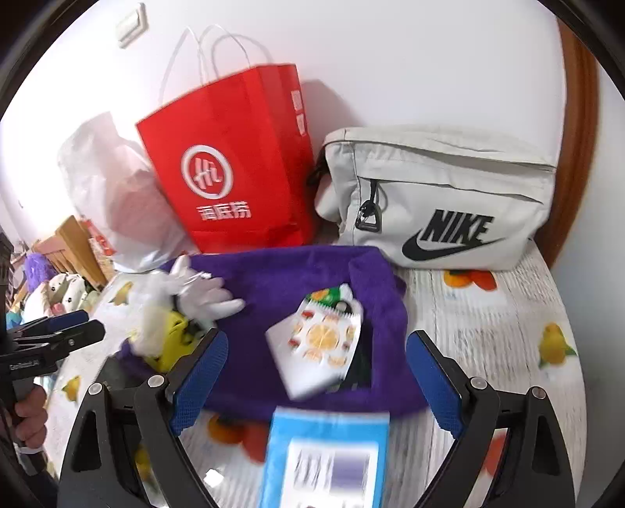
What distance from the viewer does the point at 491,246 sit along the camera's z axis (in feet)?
0.818

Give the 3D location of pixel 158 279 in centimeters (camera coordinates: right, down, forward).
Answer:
(-19.7, 1.7, 25.1)

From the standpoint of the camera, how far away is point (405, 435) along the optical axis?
0.173 meters

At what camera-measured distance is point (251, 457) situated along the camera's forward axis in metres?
0.176

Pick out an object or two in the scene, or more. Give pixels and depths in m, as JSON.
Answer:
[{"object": "orange-print packet", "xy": [324, 340], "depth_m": 0.210}, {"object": "white glove", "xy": [206, 293], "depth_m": 0.280}, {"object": "purple towel", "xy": [296, 273], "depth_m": 0.326}, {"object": "grey Nike bag", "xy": [441, 195], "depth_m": 0.238}, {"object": "blue box", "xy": [328, 457], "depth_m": 0.129}]

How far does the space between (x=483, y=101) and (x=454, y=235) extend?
0.789 ft

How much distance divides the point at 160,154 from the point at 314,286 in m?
0.302

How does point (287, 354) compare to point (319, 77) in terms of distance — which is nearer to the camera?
point (287, 354)

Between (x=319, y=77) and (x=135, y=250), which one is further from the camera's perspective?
(x=135, y=250)

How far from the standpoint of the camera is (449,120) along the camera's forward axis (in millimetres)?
284

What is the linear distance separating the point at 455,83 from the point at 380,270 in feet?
1.023

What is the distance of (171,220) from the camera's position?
38.4 centimetres

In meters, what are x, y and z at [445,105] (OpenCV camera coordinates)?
(0.195, -0.244, 0.268)

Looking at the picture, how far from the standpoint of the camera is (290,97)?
254mm

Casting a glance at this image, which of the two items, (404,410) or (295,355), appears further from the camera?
(295,355)

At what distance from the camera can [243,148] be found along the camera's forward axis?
254mm

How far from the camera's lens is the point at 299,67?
0.268m

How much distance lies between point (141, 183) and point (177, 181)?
0.121 m
